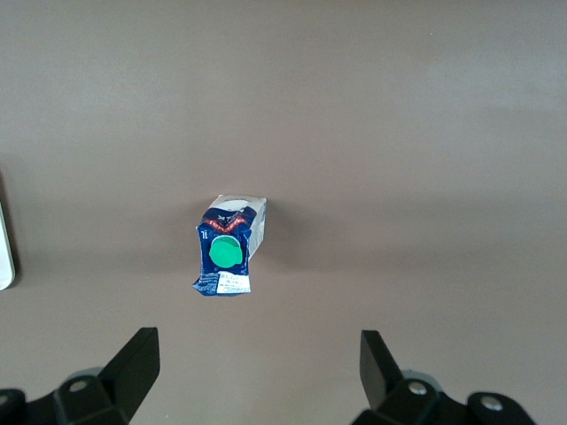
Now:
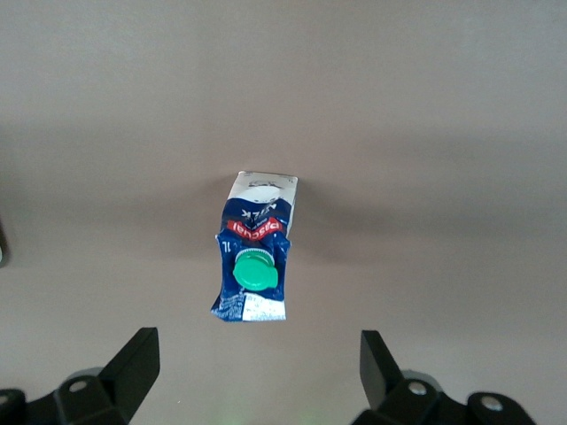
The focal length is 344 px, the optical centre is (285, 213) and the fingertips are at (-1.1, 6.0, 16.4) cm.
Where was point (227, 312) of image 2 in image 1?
[205, 287]
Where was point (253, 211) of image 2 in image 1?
[227, 216]
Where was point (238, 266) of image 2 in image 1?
[213, 248]
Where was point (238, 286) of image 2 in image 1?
[213, 265]
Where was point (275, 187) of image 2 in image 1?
[244, 200]
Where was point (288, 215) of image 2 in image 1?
[253, 217]
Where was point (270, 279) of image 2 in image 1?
[236, 257]
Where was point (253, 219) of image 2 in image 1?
[226, 220]
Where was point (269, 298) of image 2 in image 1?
[237, 274]
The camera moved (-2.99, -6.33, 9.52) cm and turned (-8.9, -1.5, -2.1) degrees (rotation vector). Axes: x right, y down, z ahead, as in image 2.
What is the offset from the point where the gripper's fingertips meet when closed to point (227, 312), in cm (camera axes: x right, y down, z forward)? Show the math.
Same point in image 1: (205, 287)
Lens distortion: small
With the camera's turn undone = (205, 287) rotated by (8.9, 1.5, 2.1) degrees = (214, 230)
Disparity in y = 230 - 312 = -82 px
Pixels from centre = 230 - 213 = 17 px
Depth = (focal length · move down - pixels from centre · move ahead) / disparity = (344 · (-6.33) - 17 · 9.52) / (-82) = (-2177.52 - 161.84) / (-82) = -2339.36 / (-82) = 28.5 cm
Right of the camera = (x - centre x) · depth / focal length = (227 - 285) · 28.5 / 344 = -4.8 cm
Down from the camera = (y - centre y) · depth / focal length = (312 - 213) · 28.5 / 344 = 8.2 cm
From the fingertips = (right, down, depth) - fingertips = (-4.8, 8.2, 28.5) - (-1.1, 6.0, 16.4) = (-3.7, 2.2, 12.1) cm
Would the fingertips close on that exact spot? no
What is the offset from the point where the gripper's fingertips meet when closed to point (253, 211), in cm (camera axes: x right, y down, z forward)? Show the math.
Same point in image 1: (227, 216)
Lens distortion: small
With the camera's turn undone = (227, 216) rotated by (8.9, 1.5, 2.1) degrees = (237, 160)
Disparity in y = 160 - 211 = -51 px
Pixels from centre = 160 - 213 = -53 px
Depth = (focal length · move down - pixels from centre · move ahead) / disparity = (344 · (-6.33) - (-53) · 9.52) / (-51) = (-2177.52 - (-504.56)) / (-51) = -1672.96 / (-51) = 32.8 cm
Right of the camera = (x - centre x) · depth / focal length = (253 - 285) · 32.8 / 344 = -3.1 cm
Down from the camera = (y - centre y) · depth / focal length = (211 - 213) · 32.8 / 344 = -0.2 cm
From the fingertips = (right, down, depth) - fingertips = (-3.1, -0.2, 32.8) - (-1.1, 6.0, 16.4) = (-2.0, -6.2, 16.4) cm
Would the fingertips close on that exact spot? no
